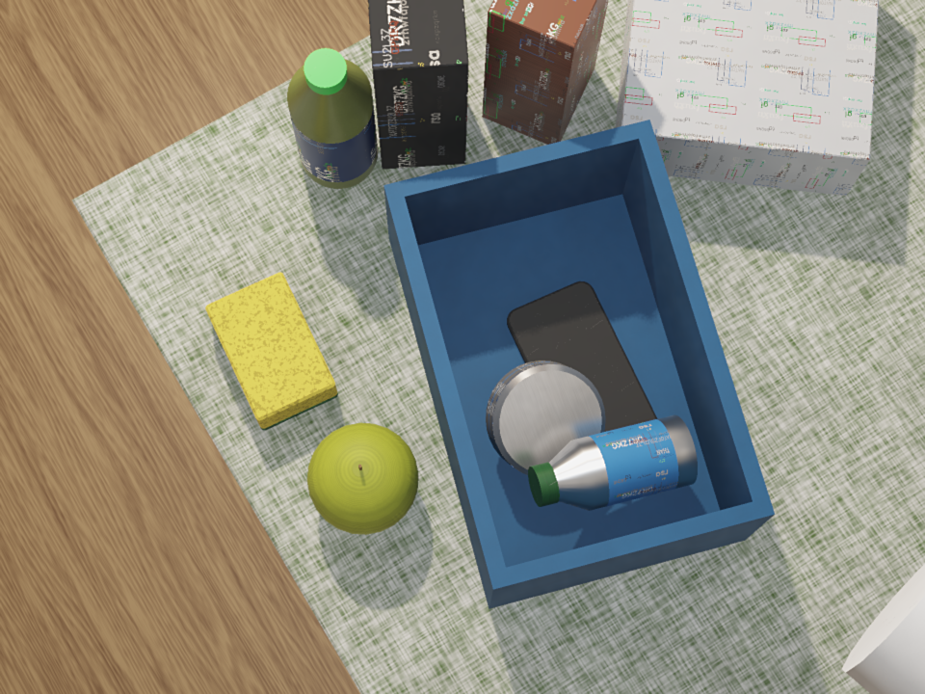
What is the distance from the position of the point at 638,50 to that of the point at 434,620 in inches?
17.99

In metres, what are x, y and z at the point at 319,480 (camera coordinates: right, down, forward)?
(-0.103, 0.096, 1.227)

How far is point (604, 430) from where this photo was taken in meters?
1.259

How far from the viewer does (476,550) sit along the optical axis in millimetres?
1235

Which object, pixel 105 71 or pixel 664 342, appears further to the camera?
pixel 105 71

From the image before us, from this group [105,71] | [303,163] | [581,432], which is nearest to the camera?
[581,432]

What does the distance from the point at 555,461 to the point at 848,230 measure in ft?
1.059

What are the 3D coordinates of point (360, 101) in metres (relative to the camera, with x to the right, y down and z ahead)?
(-0.074, -0.178, 1.240)

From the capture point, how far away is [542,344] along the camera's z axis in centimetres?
131.0

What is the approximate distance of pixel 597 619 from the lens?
126.7 cm

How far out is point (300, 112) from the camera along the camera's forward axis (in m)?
1.240

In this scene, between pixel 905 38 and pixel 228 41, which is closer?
pixel 905 38

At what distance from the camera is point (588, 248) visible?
4.393 feet

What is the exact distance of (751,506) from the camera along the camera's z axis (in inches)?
46.01

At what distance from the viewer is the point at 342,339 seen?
1.321 m

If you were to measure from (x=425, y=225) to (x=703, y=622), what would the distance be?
1.193 ft

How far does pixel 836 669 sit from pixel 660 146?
412 mm
